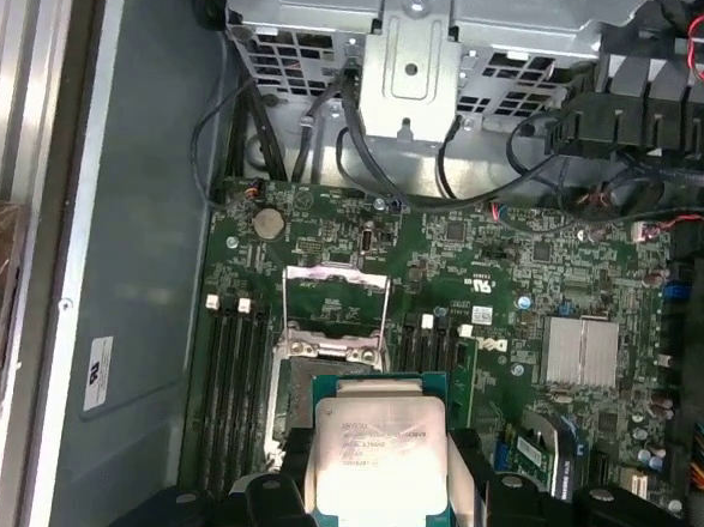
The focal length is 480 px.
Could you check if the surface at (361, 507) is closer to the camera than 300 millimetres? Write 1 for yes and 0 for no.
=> 1
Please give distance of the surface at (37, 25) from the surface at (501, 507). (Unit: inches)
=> 16.9
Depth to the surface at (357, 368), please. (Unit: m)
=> 0.305
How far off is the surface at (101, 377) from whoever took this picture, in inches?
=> 8.1
